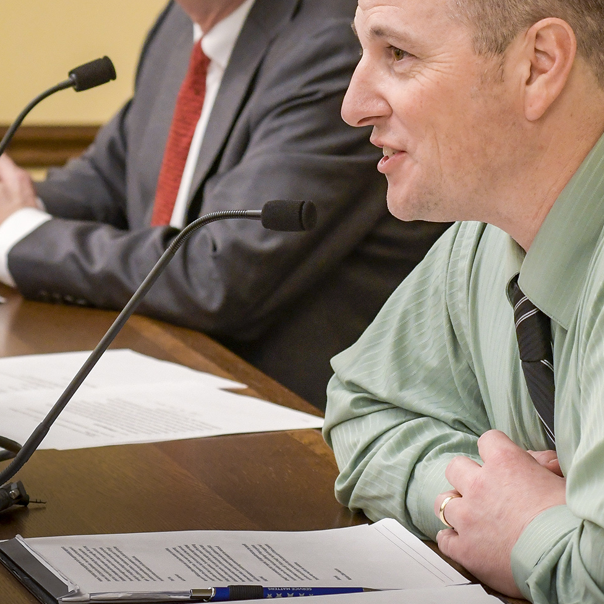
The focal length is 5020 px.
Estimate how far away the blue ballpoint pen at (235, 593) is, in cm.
331.9
